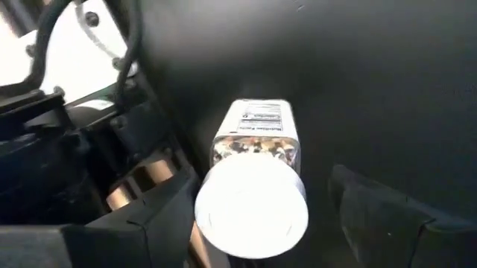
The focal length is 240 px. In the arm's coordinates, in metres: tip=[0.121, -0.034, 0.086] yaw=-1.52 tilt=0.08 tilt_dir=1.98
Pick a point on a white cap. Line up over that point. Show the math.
White cap: at (253, 217)
Where the gripper would land: (263, 178)
Gap right in the picture ≈ -0.004 m
Gap up in the picture ≈ 0.001 m
Picture right, in the arm's axes = (cos(yaw), sin(yaw)) = (cos(-1.52), sin(-1.52)) = (0.051, -0.999)
Picture up, in the arm's axes = (-sin(yaw), cos(yaw)) = (0.999, 0.051)
Move = gap right · picture right + gap up · picture up = -0.004 · (0.051, -0.999) + 0.001 · (0.999, 0.051) = (0.001, 0.004) m
New position = tip + move = (0.121, -0.034) + (0.001, 0.004) = (0.122, -0.030) m
Distance to move = √(0.001² + 0.004²) = 0.004 m
Lined up before the move (within 0.02 m)? 0.004 < 0.02, so yes
